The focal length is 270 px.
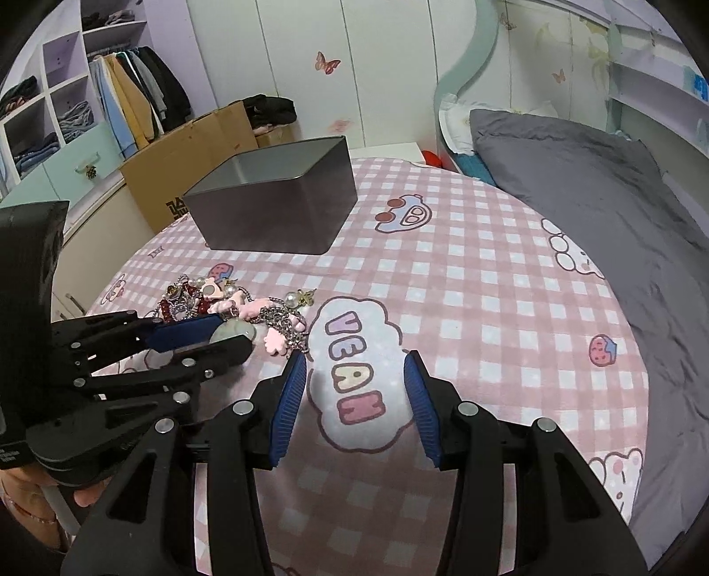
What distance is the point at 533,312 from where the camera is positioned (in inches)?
5.59

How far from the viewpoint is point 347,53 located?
91.6cm

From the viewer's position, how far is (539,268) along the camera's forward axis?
0.165 m

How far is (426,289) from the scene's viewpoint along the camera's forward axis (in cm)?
17.1

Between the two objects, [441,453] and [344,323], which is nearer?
[441,453]

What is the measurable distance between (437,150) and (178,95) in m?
1.363

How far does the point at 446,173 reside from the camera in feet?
0.922

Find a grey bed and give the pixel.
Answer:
(598, 169)

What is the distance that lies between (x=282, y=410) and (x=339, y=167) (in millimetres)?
194

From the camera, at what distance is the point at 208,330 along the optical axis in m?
0.167

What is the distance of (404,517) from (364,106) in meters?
1.430

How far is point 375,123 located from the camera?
118.7cm

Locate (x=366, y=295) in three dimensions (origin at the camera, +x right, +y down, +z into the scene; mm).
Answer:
(8, 4, 176)

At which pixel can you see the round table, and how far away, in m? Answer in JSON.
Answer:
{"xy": [510, 275], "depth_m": 0.166}

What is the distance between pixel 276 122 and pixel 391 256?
1135 mm

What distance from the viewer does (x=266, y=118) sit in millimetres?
957

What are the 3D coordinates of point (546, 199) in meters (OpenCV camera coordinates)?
(0.506, -0.235, 0.561)

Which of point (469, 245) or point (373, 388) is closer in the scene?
point (373, 388)

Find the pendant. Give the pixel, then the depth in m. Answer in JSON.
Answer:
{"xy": [233, 330], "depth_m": 0.168}

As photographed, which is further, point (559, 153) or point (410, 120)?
point (410, 120)
